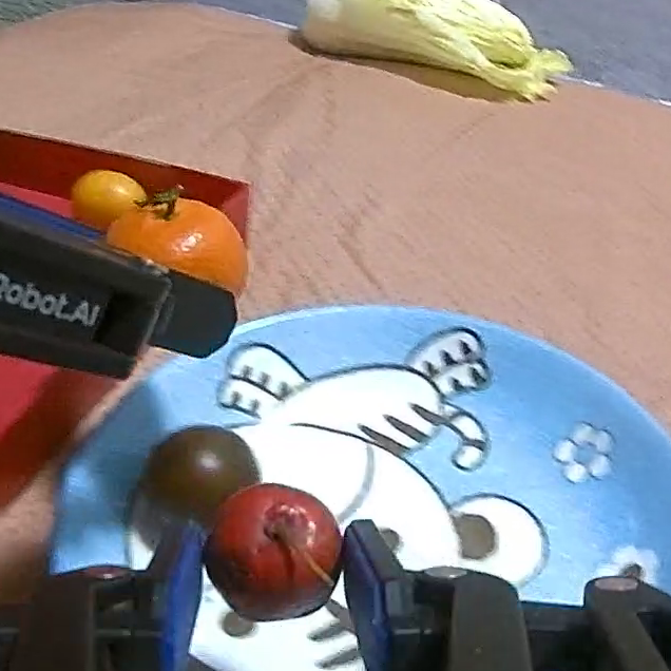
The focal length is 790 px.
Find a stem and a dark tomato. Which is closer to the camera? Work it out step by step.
Stem: pixel (275, 529), depth ≈ 13.1 cm
Dark tomato: pixel (204, 472), depth ≈ 23.5 cm
Depths: 13.1 < 23.5
Closer: stem
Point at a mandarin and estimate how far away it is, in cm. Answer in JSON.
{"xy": [180, 243], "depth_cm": 20.1}
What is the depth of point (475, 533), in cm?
25.0
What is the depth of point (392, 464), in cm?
27.5
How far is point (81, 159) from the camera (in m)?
0.397
